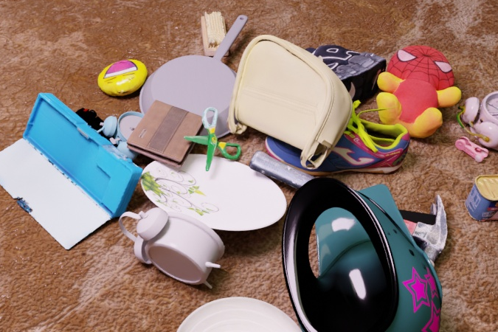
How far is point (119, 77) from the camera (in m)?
1.248
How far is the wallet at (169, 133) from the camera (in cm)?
112.6
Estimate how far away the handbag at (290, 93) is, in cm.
113.2
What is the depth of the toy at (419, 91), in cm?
125.6
